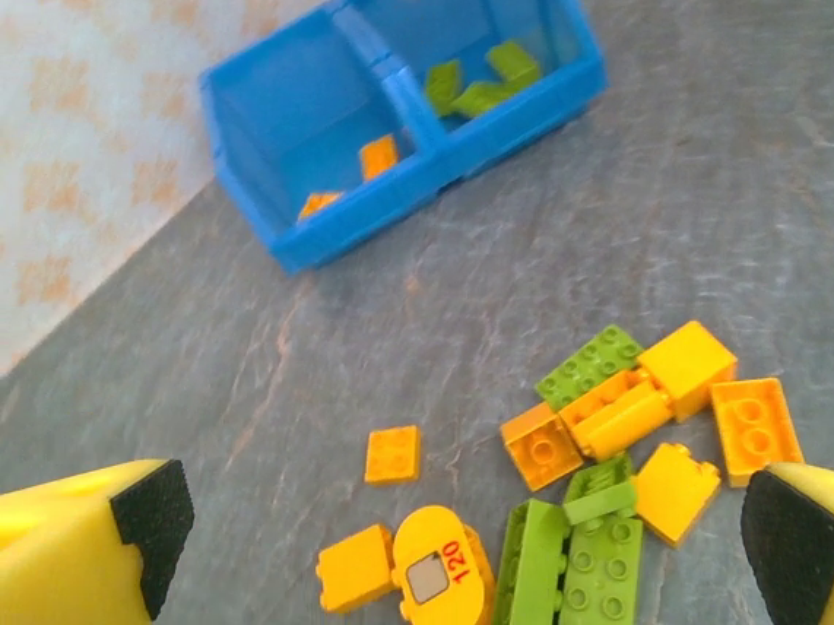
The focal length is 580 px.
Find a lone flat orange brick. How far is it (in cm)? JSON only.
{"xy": [392, 454], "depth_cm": 34.9}
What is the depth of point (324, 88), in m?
0.605
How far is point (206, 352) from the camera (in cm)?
47.5
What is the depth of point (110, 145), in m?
0.576
